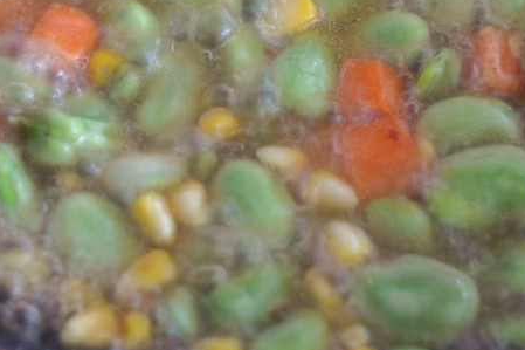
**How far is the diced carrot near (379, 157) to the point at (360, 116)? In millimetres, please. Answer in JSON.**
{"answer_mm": 9}

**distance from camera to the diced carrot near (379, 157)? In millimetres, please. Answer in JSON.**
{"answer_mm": 313}

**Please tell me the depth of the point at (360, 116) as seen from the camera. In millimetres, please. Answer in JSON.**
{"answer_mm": 319}

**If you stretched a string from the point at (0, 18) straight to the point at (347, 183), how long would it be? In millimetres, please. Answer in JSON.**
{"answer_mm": 72}

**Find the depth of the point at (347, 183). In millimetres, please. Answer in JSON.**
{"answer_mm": 310}

